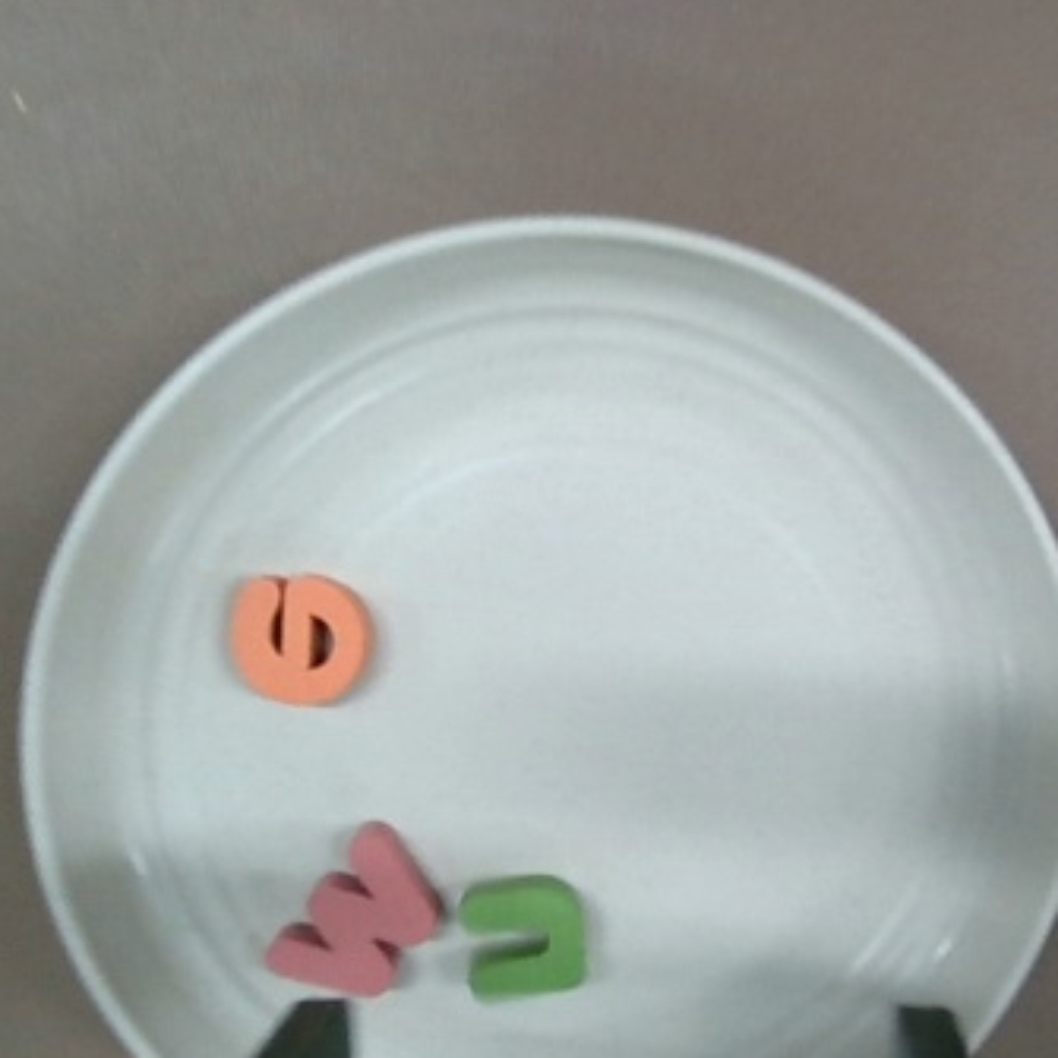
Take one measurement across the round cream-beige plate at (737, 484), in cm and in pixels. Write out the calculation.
Real size: about 20.2 cm
Edges: (108, 452), (1005, 1008)
Apparent size = sqrt((1005 - 108)^2 + (1008 - 452)^2) = 1055 px
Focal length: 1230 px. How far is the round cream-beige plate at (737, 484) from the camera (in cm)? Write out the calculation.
Distance = focal length * real size / apparent size = 1230 * 20.2 / 1055 = 23.6 cm
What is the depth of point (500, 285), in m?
0.22
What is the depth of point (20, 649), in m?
0.24
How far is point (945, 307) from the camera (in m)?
0.25
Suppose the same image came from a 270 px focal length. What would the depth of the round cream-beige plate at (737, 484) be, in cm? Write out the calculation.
Distance = focal length * real size / apparent size = 270 * 20.2 / 1055 = 5.2 cm
